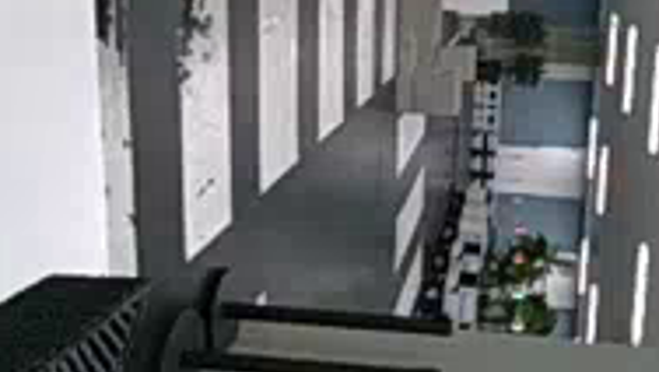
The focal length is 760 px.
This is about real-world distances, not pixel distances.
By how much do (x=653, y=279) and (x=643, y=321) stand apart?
63.3cm

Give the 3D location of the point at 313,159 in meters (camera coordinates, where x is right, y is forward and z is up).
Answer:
(-0.074, 4.171, 0.149)

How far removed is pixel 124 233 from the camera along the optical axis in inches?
89.02

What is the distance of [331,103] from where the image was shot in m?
4.399

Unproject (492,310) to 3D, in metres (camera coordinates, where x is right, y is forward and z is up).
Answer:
(2.265, 10.565, -1.704)

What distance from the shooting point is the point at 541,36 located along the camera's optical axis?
13.330m

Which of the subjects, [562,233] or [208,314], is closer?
[208,314]

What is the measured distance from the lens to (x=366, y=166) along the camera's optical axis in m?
5.521

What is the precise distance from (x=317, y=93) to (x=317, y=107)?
0.077 meters

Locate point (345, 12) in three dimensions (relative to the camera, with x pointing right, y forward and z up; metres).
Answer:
(0.100, 4.521, 1.047)

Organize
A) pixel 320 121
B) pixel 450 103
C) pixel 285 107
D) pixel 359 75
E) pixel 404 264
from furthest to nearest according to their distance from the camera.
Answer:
pixel 404 264 → pixel 450 103 → pixel 359 75 → pixel 320 121 → pixel 285 107

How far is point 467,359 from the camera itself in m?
3.040

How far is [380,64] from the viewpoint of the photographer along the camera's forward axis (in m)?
5.812

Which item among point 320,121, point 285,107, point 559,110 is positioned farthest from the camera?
point 559,110

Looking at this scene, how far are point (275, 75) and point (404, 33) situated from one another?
3409 millimetres

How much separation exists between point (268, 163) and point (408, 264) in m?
4.888

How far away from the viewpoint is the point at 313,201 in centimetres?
424.9

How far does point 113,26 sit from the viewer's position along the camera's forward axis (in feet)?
6.864

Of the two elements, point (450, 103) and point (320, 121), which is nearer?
point (320, 121)

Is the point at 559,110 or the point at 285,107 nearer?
the point at 285,107

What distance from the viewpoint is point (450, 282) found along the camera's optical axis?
9.649 meters

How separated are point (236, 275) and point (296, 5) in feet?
4.256

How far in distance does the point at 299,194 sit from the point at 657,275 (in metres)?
5.237
